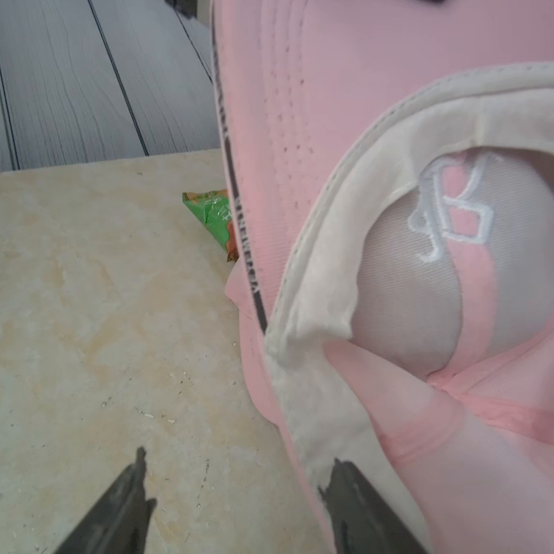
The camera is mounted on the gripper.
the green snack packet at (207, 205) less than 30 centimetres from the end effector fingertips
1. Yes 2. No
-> 2.
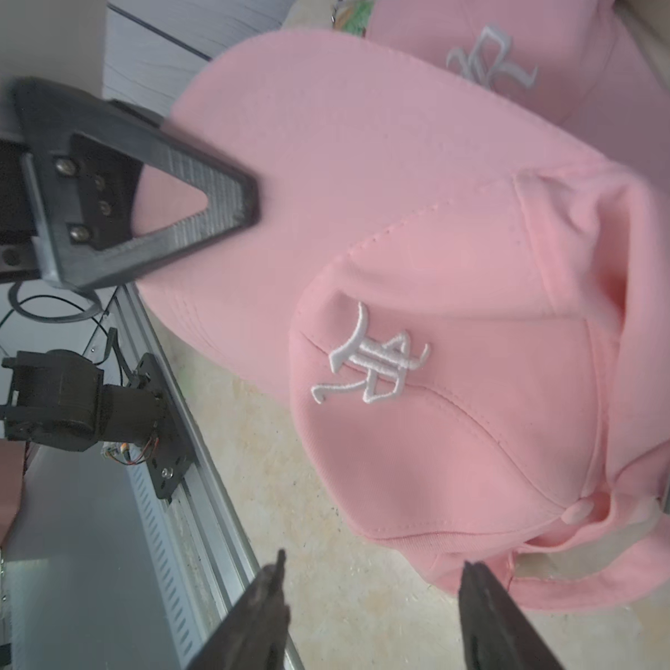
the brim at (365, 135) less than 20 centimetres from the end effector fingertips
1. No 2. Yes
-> 2.
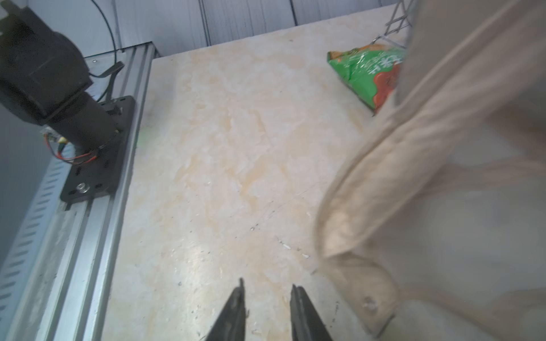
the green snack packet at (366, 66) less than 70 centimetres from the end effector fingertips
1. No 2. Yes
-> 2.
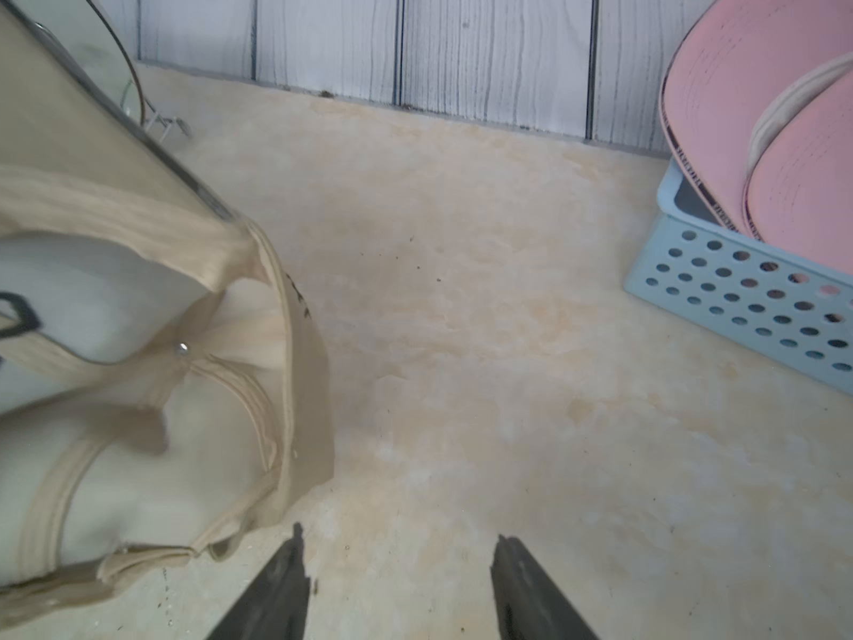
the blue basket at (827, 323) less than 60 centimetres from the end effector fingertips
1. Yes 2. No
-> 1.
